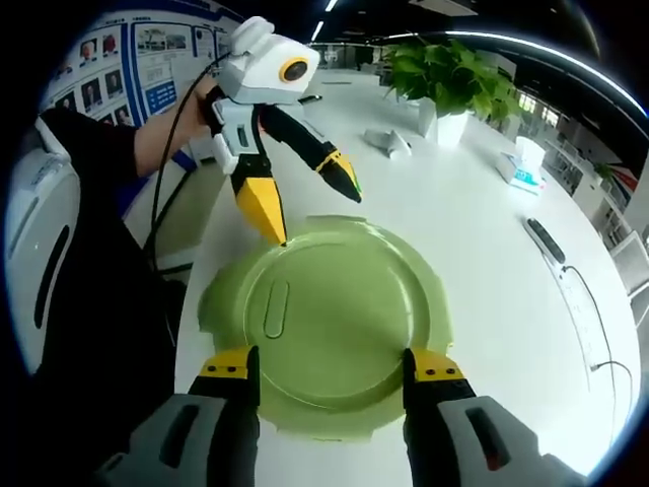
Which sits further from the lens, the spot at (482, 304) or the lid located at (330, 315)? spot at (482, 304)
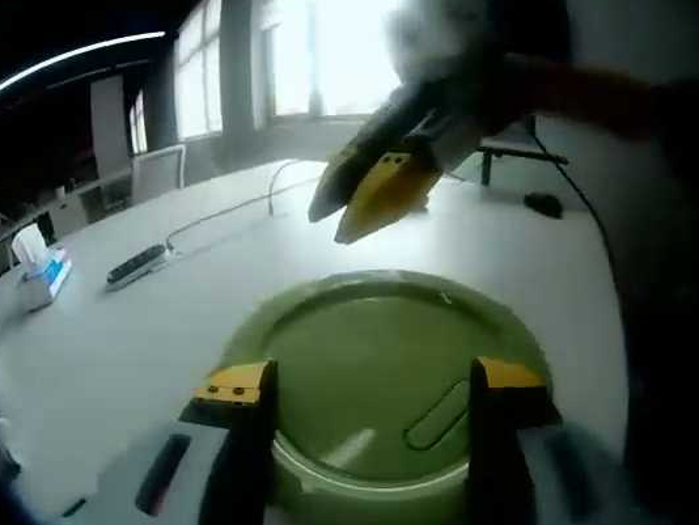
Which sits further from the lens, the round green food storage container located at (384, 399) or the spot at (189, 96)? spot at (189, 96)
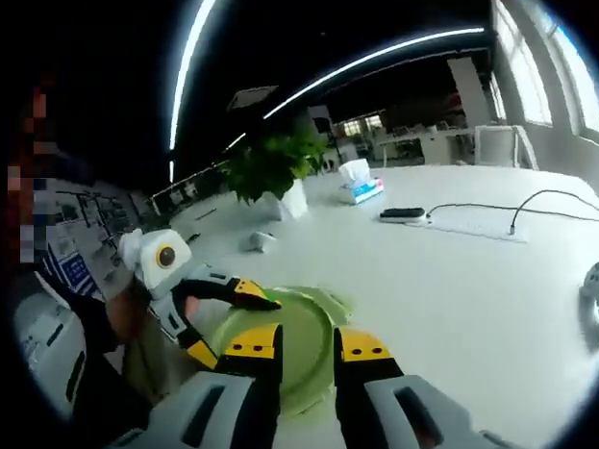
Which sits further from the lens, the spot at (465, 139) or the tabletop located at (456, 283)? spot at (465, 139)
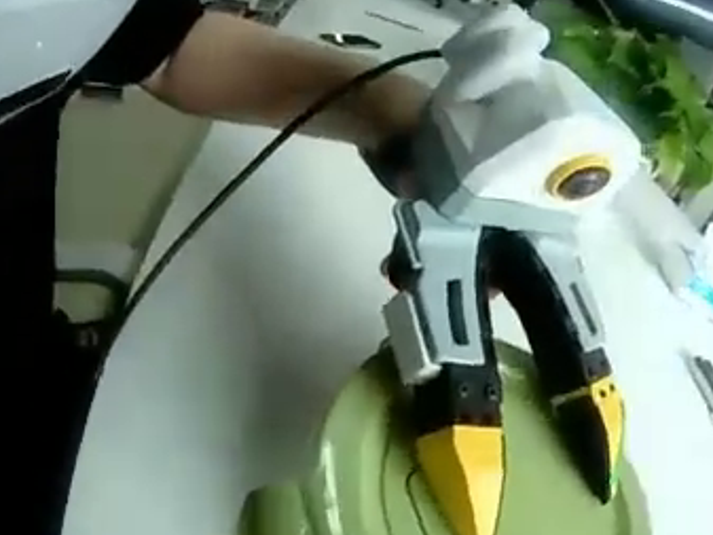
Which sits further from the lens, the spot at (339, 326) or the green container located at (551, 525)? spot at (339, 326)
